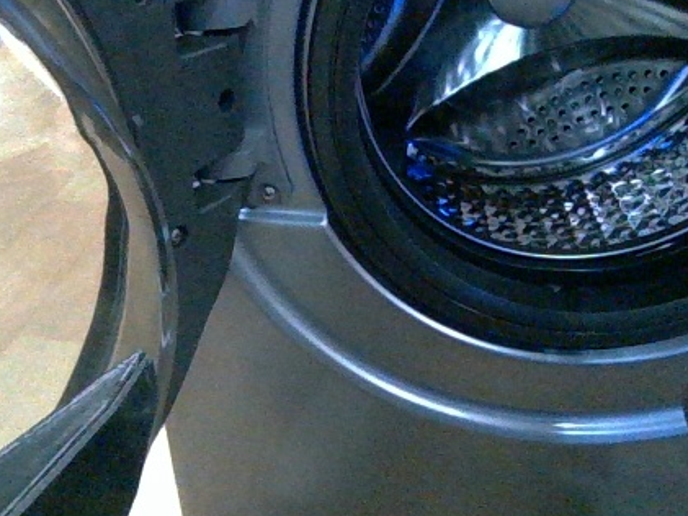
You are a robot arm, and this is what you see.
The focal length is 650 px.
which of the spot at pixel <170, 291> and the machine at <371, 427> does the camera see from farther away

It would be the machine at <371, 427>.

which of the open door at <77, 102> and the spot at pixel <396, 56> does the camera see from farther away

It would be the spot at pixel <396, 56>.

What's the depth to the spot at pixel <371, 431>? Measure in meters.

Maybe 0.509 meters.

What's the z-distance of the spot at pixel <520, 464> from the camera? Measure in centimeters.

Roughly 51.5 centimeters.

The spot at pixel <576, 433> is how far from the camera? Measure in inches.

Roughly 19.0 inches.

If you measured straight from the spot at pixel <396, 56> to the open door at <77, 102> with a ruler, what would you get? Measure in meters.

They're about 0.635 meters apart.

